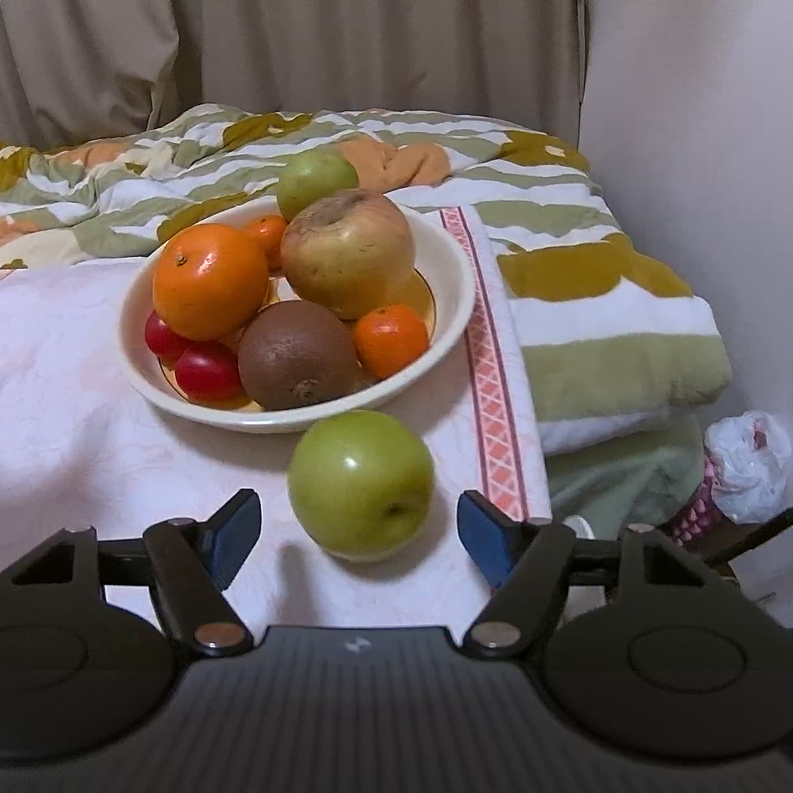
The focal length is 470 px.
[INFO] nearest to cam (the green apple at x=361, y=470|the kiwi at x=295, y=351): The green apple
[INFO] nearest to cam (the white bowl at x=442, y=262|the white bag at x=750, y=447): The white bowl
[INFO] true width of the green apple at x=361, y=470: 4.3 cm
